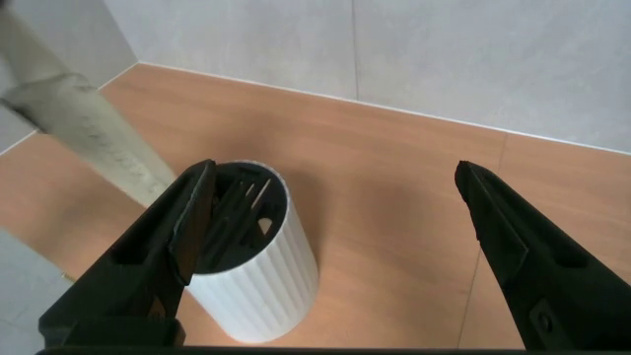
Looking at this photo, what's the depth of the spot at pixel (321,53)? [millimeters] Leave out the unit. 679
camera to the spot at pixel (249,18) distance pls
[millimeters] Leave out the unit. 703
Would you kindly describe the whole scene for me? A white, ribbed cup-shaped container with dark items inside stands on a light brown surface, with pale grey panels behind it. Black gripper fingers reach in from the lower left and lower right. A blurry, pale, elongated object extends in from the upper left.
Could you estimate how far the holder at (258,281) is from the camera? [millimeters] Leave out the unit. 310
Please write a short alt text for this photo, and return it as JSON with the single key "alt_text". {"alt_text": "A white ribbed container holding dark items on a light brown surface, seen between two black gripper fingers."}
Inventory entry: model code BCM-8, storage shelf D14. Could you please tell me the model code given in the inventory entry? BCM-8
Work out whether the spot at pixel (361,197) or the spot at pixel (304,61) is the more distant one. spot at pixel (304,61)
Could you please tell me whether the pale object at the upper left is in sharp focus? No, it looks blurry.
